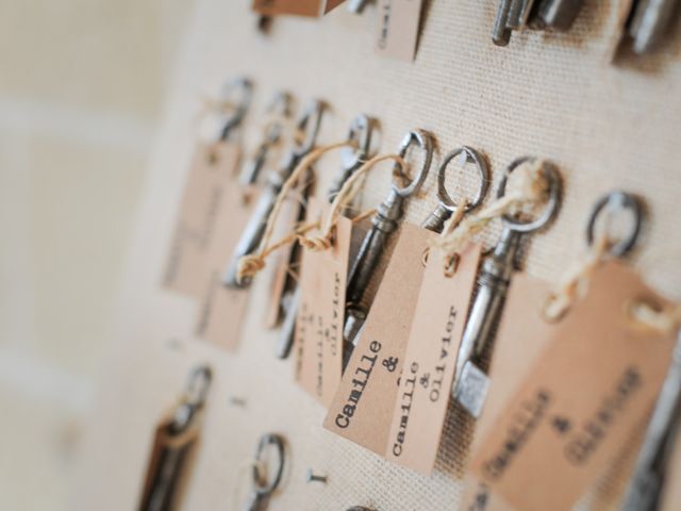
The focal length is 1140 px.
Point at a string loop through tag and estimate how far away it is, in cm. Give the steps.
Location: (288, 184)
Endpoints: (242, 278), (331, 144)
Size in pixels = √((331 - 242)² + (278 - 144)²) = 161 px
Actual size ≈ 5.8 cm
Depth = focal length × actual size / size in pixels = 1140 × 5.8 / 161 = 41.1 cm
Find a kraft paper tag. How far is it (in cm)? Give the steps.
Location: (381, 349)
Endpoints: (353, 441), (415, 226)
Size in pixels = √((415 - 353)² + (441 - 226)²) = 224 px
Actual size ≈ 7.4 cm
Depth = focal length × actual size / size in pixels = 1140 × 7.4 / 224 = 37.7 cm
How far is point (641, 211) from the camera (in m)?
0.33
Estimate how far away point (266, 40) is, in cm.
48.2
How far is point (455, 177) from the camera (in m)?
0.38
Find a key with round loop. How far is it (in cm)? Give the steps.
Location: (495, 293)
Endpoints: (461, 404), (546, 163)
Size in pixels = √((546 - 461)² + (404 - 163)²) = 256 px
Actual size ≈ 7.9 cm
Depth = focal length × actual size / size in pixels = 1140 × 7.9 / 256 = 35.2 cm
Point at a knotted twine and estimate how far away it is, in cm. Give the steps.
Location: (505, 204)
Endpoints: (441, 252), (544, 172)
Size in pixels = √((544 - 441)² + (252 - 172)²) = 130 px
Actual size ≈ 4.0 cm
Depth = focal length × actual size / size in pixels = 1140 × 4.0 / 130 = 35.1 cm
